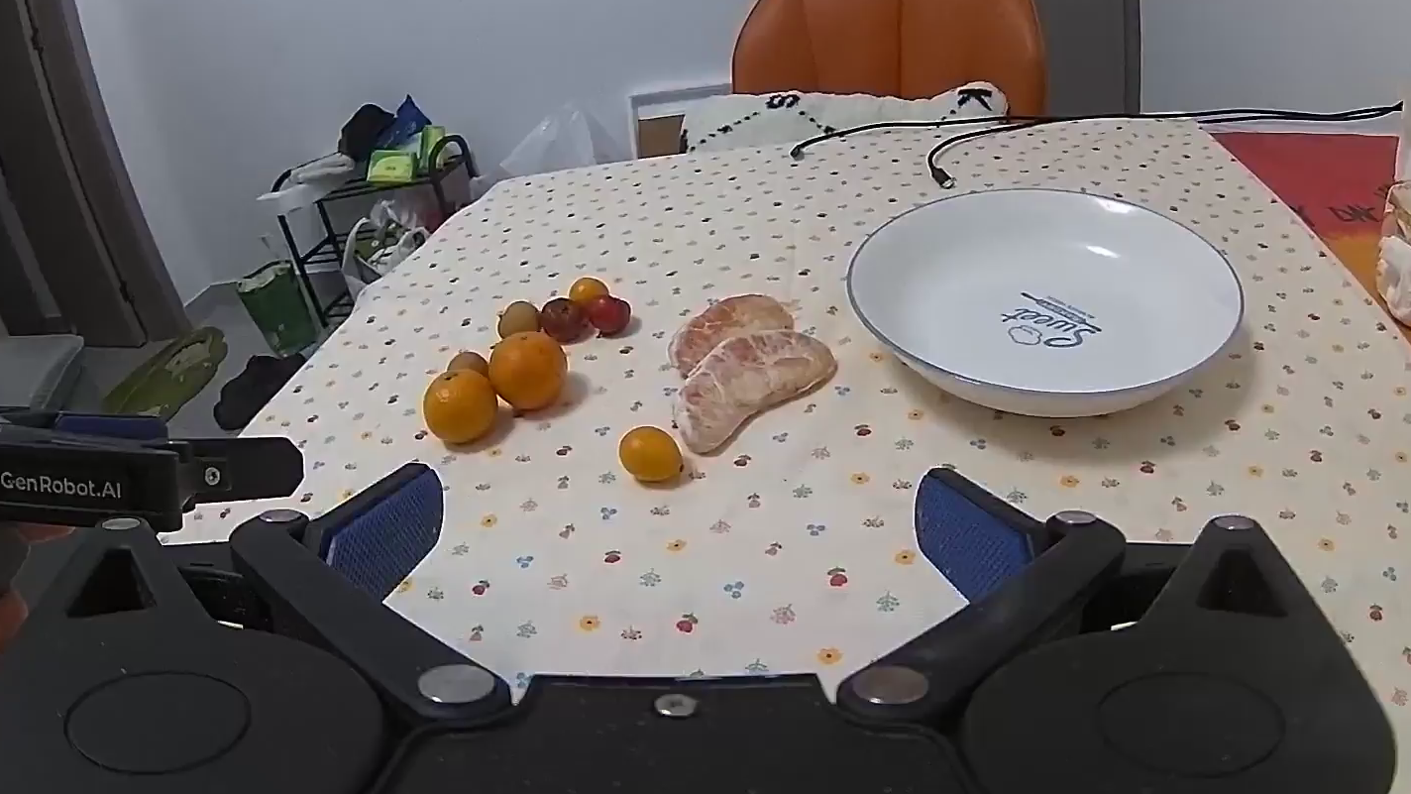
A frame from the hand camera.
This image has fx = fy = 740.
Determine the physical width of the small orange fruit at pixel (530, 361). Answer in cm. Leave out the unit. 4.0
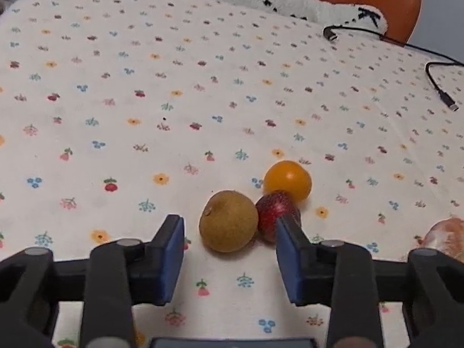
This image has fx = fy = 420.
Determine the physical width of the round brown fruit at pixel (228, 223). Answer in cm. Leave out the unit. 2.5
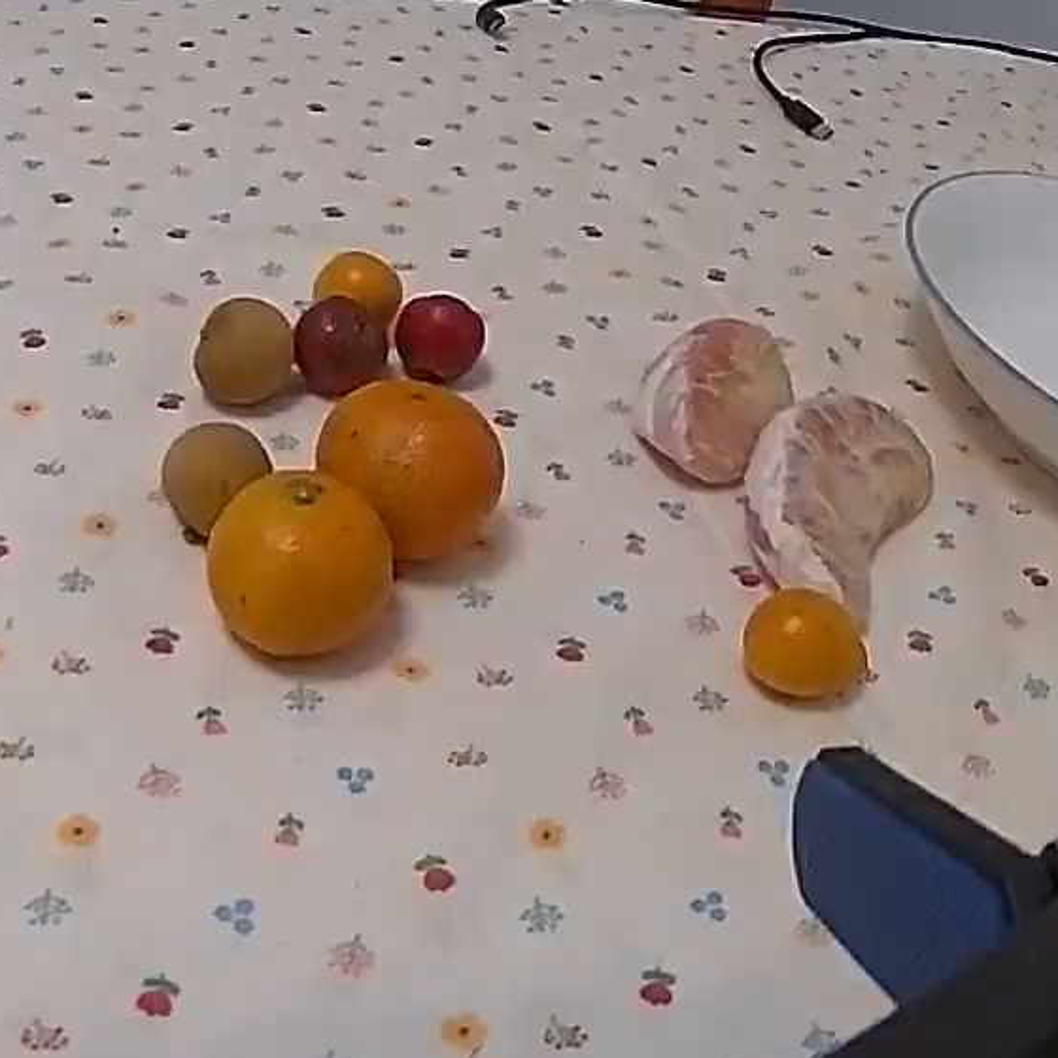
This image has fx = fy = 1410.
Determine the physical width of the small orange at pixel (293, 560). Answer in cm. Leave out the unit. 3.8
